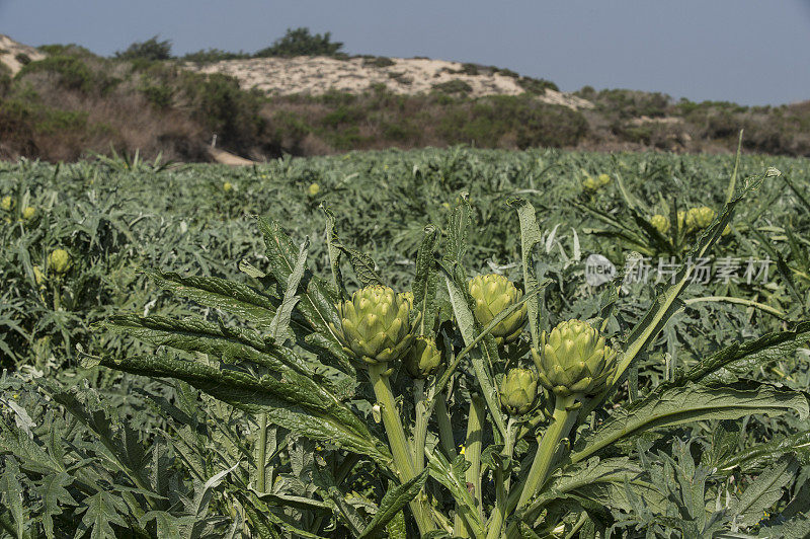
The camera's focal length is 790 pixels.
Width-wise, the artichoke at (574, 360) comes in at 98 mm.
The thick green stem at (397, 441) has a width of 23 mm.
